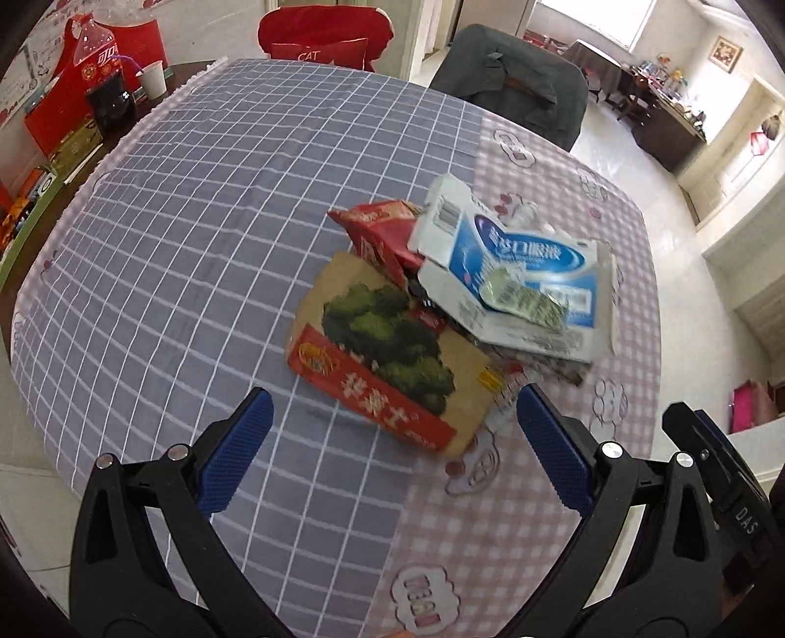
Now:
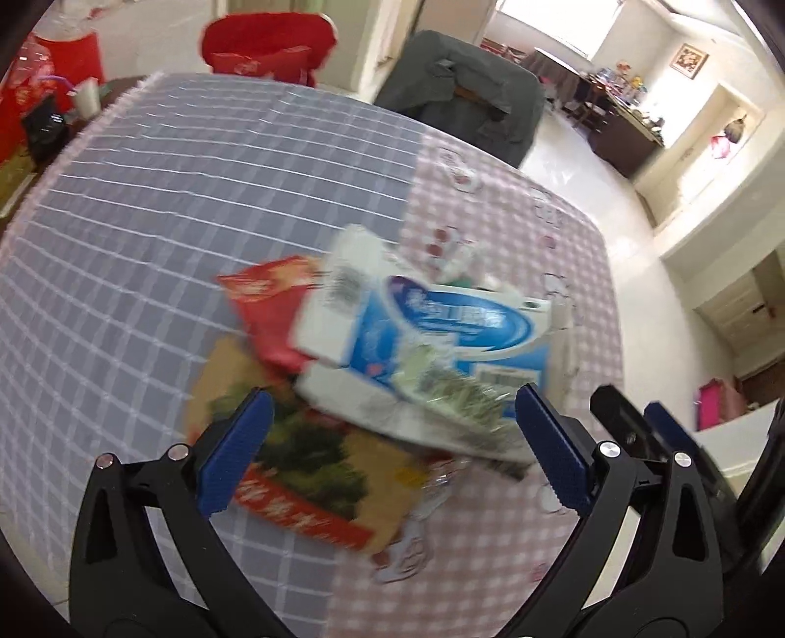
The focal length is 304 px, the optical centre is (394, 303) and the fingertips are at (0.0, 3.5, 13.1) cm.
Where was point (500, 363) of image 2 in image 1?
[560, 284]
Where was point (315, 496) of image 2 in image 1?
[409, 390]
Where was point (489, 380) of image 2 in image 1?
[553, 295]
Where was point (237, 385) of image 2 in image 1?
[354, 286]
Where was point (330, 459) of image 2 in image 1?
[427, 353]
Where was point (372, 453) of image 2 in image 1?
[458, 354]
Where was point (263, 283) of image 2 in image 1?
[371, 214]
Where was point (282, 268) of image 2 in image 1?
[385, 206]
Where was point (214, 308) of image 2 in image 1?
[314, 243]
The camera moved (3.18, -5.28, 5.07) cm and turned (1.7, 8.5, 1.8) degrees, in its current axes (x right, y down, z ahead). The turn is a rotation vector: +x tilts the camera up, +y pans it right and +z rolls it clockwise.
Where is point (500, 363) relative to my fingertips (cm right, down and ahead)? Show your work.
Same point in image 1: (560, 284)
Lens distortion: too large to triangulate
Depth ≈ 18.9 cm
Right of the camera ≈ 7.0 cm
Down from the camera ≈ 4.0 cm
Offset = (right, down, depth) - fingertips = (7.0, 4.0, 18.9) - (0.0, 3.5, 13.1) = (7.0, 0.5, 5.8) cm
Between the fingers? no
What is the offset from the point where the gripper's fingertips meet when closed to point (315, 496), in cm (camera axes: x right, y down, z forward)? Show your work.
Same point in image 1: (409, 390)
Lens distortion: too large to triangulate
Depth ≈ 15.8 cm
Right of the camera ≈ -4.9 cm
Down from the camera ≈ 12.2 cm
Offset = (right, down, depth) - fingertips = (-4.9, 12.2, 15.8) - (0.0, 3.5, 13.1) = (-4.9, 8.7, 2.7) cm
Between the fingers? no
